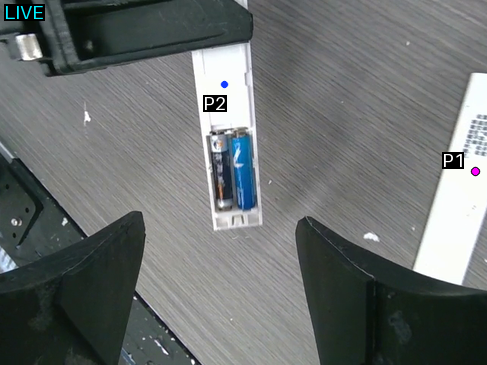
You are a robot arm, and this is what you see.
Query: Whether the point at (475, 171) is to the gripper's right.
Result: yes
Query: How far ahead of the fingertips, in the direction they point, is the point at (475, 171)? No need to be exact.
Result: 5cm
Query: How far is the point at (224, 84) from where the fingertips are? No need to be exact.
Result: 7cm
